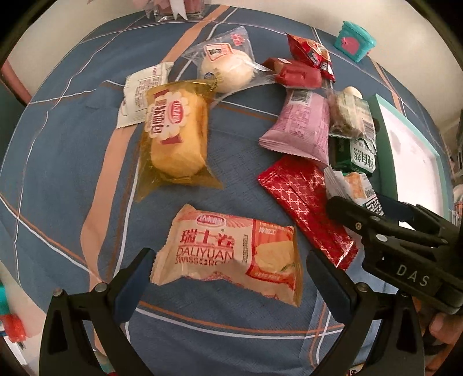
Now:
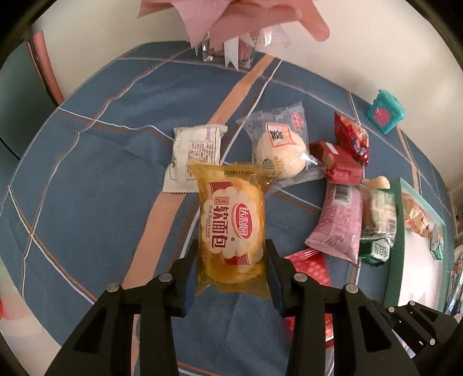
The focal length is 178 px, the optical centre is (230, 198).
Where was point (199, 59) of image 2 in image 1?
[152, 21]
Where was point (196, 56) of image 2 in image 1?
[149, 20]
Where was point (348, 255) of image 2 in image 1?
[315, 155]
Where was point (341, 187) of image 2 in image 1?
[299, 91]
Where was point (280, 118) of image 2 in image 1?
[220, 40]
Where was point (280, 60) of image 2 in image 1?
[235, 7]
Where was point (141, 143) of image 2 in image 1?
[99, 97]
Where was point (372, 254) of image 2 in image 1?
[353, 161]
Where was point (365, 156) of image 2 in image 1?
[329, 71]
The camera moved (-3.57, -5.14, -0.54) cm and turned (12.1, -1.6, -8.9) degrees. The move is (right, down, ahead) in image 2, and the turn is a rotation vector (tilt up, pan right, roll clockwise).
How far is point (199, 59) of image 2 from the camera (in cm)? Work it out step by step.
In image 1: (152, 21)
Lens distortion: too large to triangulate
Depth by eye ≈ 29.7 cm
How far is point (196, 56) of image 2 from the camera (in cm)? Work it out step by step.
In image 1: (149, 20)
Lens distortion: too large to triangulate
Depth by eye ≈ 30.4 cm
